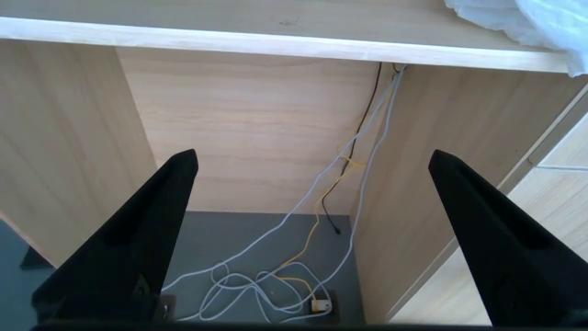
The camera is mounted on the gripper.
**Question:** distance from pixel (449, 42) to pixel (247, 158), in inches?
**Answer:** Roughly 33.3 inches.

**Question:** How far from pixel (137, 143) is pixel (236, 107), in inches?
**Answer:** Roughly 12.3 inches.

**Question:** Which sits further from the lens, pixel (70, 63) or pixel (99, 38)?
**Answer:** Pixel (70, 63).

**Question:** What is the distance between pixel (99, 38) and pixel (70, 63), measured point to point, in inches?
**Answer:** Roughly 18.7 inches.

